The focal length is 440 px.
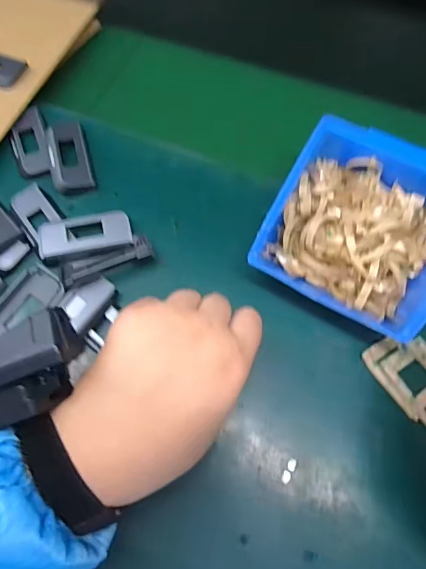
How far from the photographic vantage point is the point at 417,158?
0.338 m

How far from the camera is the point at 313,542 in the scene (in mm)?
310

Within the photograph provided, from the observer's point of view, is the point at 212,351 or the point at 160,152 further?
the point at 160,152

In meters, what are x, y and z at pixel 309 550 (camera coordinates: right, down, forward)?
(0.059, 0.165, 0.308)

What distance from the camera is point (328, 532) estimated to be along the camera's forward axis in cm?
31.3

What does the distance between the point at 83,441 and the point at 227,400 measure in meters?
0.079

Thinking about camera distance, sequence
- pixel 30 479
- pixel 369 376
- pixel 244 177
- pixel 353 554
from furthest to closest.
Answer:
pixel 244 177 → pixel 369 376 → pixel 353 554 → pixel 30 479

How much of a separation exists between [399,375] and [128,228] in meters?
0.234

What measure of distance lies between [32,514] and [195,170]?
280 mm

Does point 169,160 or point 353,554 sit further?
point 169,160

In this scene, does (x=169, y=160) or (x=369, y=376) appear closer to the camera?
(x=369, y=376)

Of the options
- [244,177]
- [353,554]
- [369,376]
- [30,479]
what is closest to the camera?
[30,479]

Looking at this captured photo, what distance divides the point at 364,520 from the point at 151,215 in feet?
0.875

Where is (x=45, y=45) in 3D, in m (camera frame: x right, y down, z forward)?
(-0.167, -0.239, 0.403)

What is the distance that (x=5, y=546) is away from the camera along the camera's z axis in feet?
0.634

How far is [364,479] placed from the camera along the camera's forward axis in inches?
12.77

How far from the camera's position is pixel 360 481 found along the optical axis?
0.324 meters

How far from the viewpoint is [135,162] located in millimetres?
390

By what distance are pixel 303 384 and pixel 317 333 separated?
0.038 m

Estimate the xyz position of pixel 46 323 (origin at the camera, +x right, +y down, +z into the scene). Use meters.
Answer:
(-0.085, 0.019, 0.222)

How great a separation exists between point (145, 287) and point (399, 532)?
0.773 ft

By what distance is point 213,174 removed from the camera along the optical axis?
0.381m

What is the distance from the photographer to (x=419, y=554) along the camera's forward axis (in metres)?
0.313
